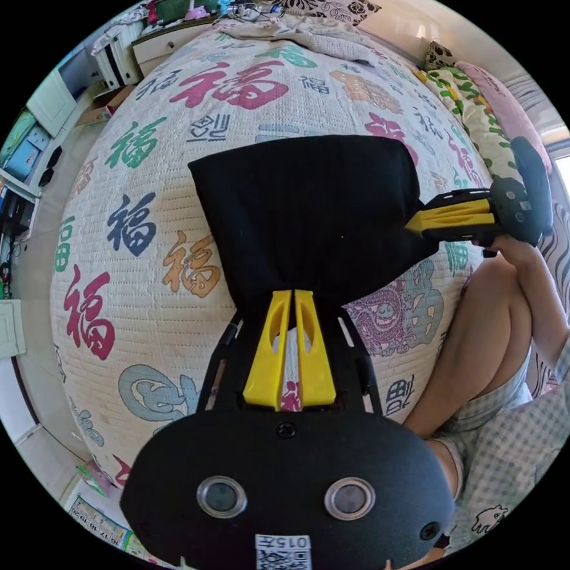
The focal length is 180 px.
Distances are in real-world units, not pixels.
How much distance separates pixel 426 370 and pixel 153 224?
45.8 centimetres

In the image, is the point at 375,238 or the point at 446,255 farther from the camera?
the point at 446,255

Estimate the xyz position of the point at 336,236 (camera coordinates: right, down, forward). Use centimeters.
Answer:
(5.4, -5.2, 18.3)

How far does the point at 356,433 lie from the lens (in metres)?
0.041

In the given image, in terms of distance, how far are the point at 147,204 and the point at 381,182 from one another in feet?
0.942

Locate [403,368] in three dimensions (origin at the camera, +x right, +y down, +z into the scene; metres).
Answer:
(0.178, 0.126, 0.217)

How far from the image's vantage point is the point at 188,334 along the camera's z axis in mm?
175

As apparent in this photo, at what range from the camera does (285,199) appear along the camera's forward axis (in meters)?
0.173

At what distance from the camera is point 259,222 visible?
0.172m

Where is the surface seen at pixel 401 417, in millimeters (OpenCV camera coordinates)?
(204, 235, 223)

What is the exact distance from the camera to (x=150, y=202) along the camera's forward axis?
6.78 inches

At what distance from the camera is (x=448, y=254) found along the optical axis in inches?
9.20

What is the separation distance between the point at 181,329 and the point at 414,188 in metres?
0.373

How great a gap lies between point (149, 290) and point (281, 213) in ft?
0.551

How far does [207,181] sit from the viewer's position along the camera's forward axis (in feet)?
0.511

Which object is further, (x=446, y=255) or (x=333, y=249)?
(x=446, y=255)

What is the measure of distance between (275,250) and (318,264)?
0.047 metres

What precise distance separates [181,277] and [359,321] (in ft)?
0.689

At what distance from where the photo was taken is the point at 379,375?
0.685 ft

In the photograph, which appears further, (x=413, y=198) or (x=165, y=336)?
(x=413, y=198)

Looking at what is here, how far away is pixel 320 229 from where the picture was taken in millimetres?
182
